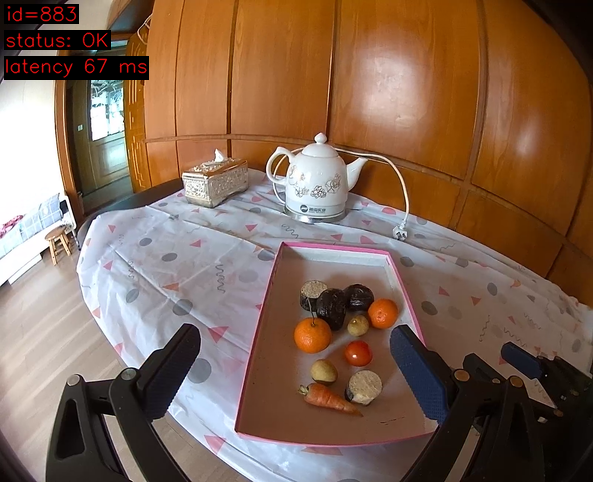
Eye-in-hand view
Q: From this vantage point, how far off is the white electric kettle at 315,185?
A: 461 millimetres
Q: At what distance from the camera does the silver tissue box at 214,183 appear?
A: 543 millimetres
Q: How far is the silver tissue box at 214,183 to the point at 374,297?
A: 467 millimetres
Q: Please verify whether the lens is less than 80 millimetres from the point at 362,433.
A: no
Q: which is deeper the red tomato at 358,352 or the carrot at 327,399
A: the red tomato
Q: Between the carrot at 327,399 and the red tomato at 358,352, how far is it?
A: 60 millimetres
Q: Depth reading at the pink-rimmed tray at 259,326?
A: 238 millimetres
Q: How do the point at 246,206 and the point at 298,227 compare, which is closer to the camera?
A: the point at 298,227
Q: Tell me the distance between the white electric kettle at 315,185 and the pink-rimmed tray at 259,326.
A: 328 millimetres
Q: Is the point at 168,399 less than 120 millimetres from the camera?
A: yes
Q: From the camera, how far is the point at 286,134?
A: 612 millimetres
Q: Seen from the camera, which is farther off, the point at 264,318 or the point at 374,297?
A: the point at 374,297
